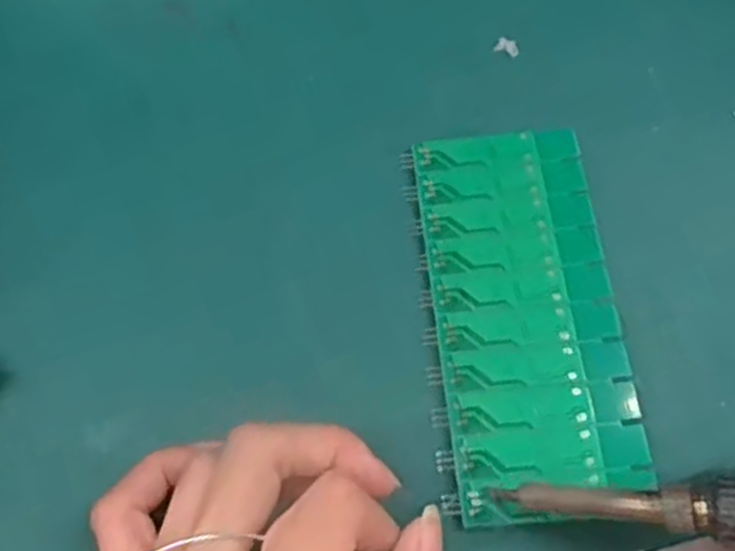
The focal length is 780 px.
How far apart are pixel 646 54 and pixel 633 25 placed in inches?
0.62

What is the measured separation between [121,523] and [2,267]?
0.102 m

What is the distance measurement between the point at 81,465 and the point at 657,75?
0.269 m

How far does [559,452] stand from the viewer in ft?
0.888

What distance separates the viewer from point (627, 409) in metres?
0.274

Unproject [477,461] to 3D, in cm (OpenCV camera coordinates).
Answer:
(3.5, 6.0, 27.2)

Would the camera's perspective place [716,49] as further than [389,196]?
Yes

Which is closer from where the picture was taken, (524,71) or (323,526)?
(323,526)

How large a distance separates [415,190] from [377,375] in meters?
0.072

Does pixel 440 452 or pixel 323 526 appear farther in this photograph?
pixel 440 452

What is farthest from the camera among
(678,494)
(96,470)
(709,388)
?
(709,388)

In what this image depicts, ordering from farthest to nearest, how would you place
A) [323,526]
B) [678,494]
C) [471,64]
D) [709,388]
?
[471,64], [709,388], [678,494], [323,526]

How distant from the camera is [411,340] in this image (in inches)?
11.26

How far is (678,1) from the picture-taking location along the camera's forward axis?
13.74 inches

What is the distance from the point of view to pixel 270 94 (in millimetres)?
310

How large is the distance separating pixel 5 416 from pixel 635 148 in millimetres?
257

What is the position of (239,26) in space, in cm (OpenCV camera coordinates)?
(-5.5, -10.6, 32.1)

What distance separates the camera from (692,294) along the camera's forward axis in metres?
0.308

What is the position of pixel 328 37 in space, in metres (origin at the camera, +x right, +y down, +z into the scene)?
(-0.017, -0.101, 0.322)

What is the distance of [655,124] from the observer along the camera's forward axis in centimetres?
32.6

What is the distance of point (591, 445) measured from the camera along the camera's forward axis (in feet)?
0.888

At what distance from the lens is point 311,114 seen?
308mm

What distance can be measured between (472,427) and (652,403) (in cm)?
6.2
